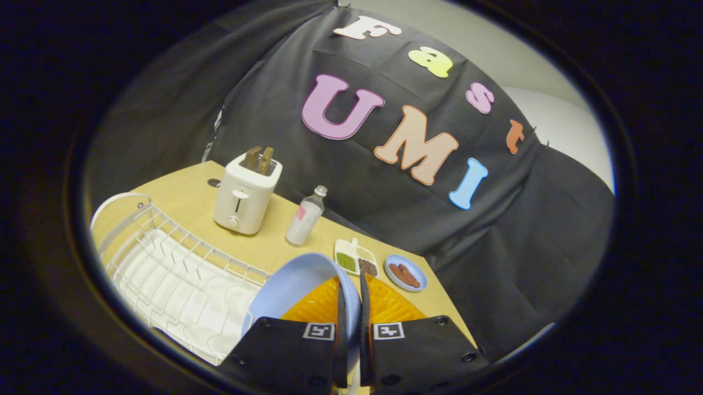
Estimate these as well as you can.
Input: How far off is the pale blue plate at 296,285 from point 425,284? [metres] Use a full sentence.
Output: The estimated distance from the pale blue plate at 296,285 to point 425,284 is 0.529 metres.
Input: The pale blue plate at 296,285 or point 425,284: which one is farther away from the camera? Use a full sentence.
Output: Of the pale blue plate at 296,285 and point 425,284, the more remote from the camera is point 425,284.
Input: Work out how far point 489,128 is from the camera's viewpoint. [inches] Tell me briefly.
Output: Point 489,128 sits 27.3 inches from the camera.
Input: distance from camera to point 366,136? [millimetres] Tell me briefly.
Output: In camera coordinates, point 366,136 has a depth of 701 millimetres.
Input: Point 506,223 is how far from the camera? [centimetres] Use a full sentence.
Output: From where the picture was taken, point 506,223 is about 81.1 centimetres away.
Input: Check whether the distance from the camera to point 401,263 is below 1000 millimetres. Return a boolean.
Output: True
